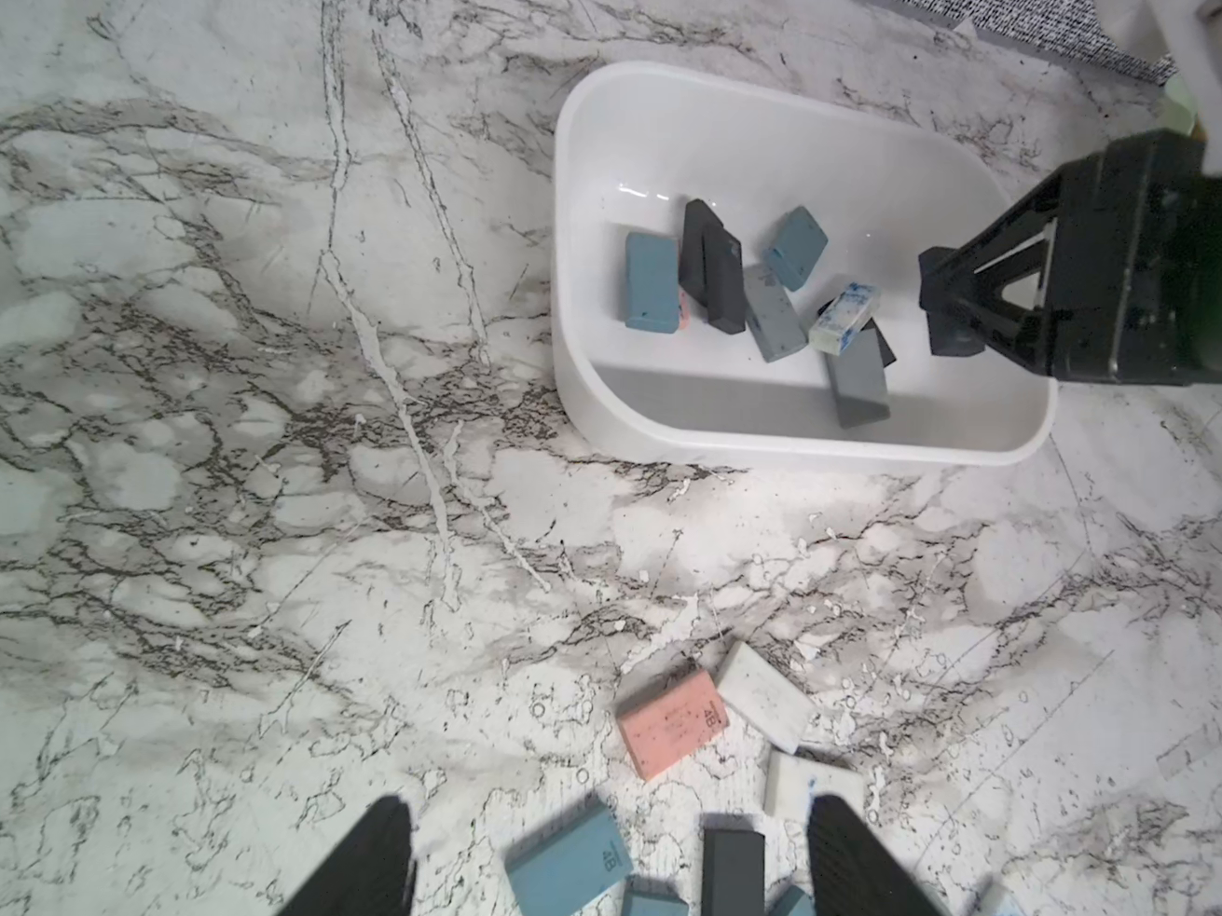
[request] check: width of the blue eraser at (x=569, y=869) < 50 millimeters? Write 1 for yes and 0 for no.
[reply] 1
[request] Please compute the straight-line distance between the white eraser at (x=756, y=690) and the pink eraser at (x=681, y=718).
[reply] Around 37 millimeters
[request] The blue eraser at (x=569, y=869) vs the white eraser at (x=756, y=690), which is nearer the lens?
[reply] The blue eraser
